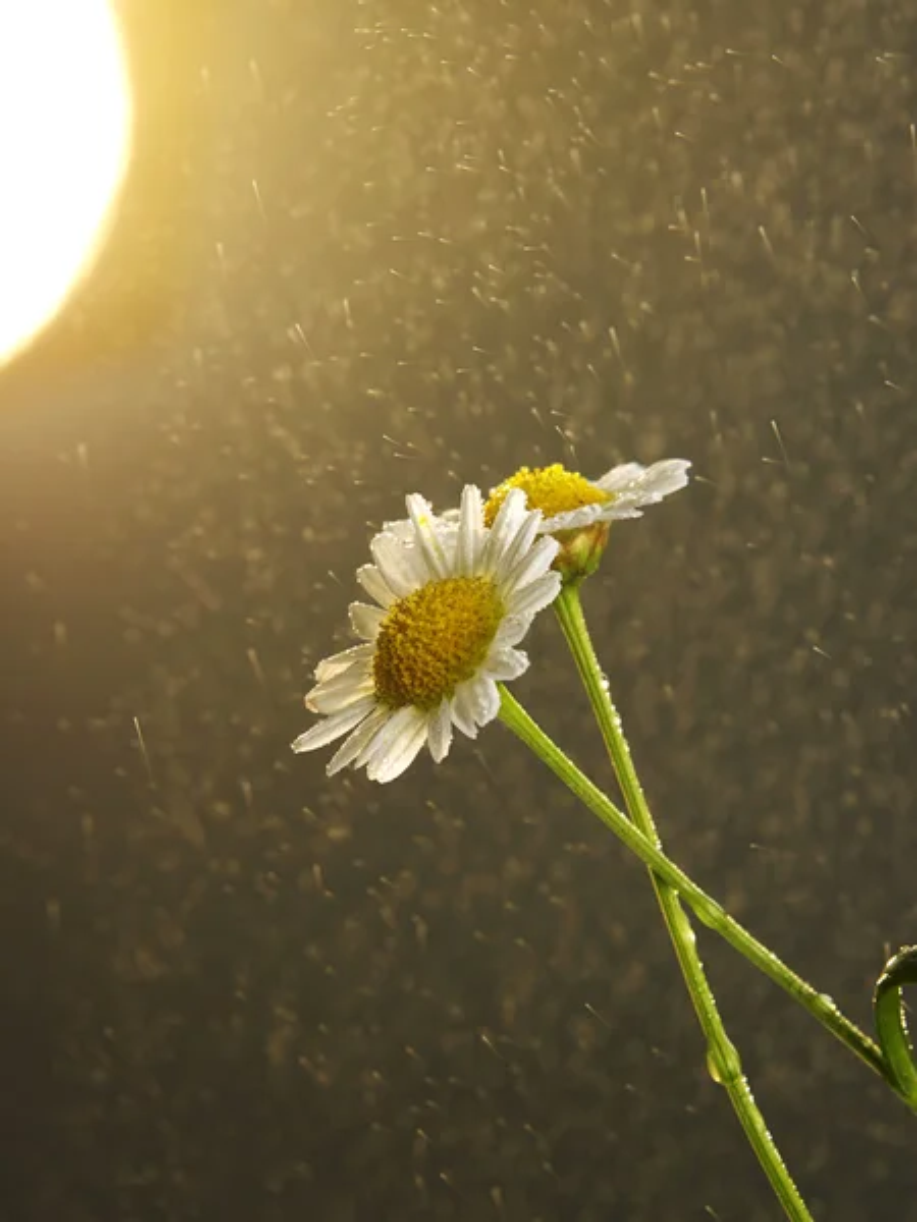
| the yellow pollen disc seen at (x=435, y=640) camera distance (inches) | 6 |
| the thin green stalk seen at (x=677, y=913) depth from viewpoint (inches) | 6 |
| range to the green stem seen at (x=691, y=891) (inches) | 6 |
